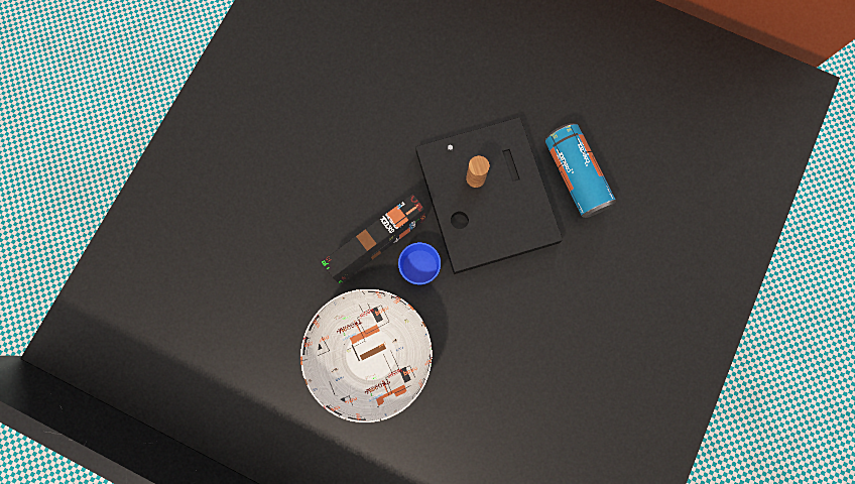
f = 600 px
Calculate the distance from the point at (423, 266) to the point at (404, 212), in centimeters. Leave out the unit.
9.7
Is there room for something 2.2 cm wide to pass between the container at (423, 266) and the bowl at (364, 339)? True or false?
True
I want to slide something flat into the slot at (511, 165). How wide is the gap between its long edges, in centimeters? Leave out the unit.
1.2
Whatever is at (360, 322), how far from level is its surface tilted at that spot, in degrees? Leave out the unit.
34
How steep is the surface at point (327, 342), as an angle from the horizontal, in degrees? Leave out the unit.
42
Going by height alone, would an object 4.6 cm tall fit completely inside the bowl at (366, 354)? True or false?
True
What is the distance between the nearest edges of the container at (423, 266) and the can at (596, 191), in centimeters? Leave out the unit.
21.6
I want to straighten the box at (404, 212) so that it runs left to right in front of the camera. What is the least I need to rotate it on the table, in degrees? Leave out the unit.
38
